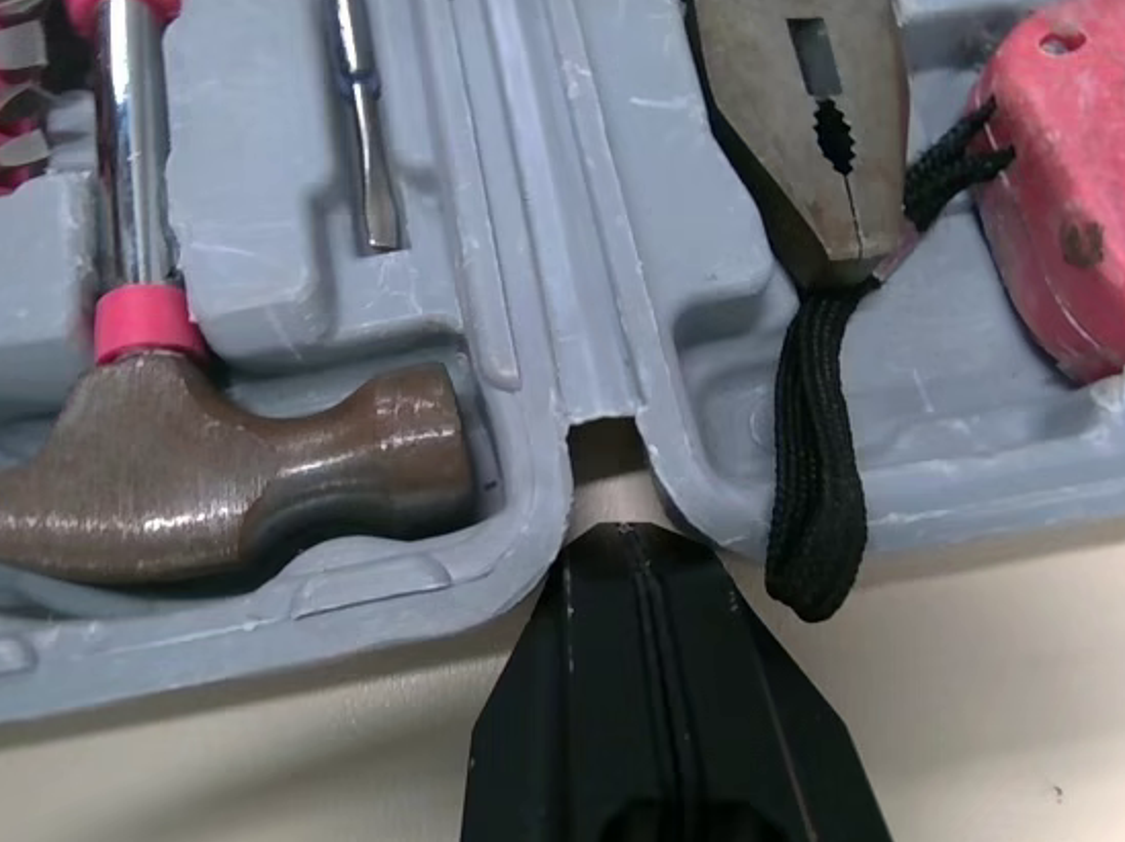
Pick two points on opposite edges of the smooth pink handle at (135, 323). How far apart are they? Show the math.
True size ≈ 1.1 cm
Edges: (95, 325), (192, 321)
Apparent size = √((192 − 95)² + (325 − 321)²) = 97 px
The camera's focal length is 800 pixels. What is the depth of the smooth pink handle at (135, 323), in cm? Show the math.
Distance from the camera = focal length × true size / apparent size = 800 × 1.1 / 97 = 9.1 cm
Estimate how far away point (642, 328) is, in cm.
8.9
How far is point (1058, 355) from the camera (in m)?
0.10
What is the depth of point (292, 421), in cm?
9.2
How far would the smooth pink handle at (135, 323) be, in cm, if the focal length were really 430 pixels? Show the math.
Distance from the camera = focal length × true size / apparent size = 430 × 1.1 / 97 = 4.9 cm
